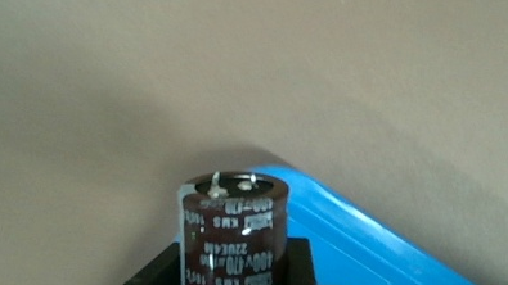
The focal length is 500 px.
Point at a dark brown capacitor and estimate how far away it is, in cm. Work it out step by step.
Position in the image: (233, 270)
Endpoints: (181, 271), (284, 271)
Size in the image = 284 - 181 = 103 px
True size ≈ 2.8 cm
Depth = focal length * true size / size in the image = 500 * 2.8 / 103 = 13.6 cm
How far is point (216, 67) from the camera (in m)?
0.238
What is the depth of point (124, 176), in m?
0.236
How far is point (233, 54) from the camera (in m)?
0.238
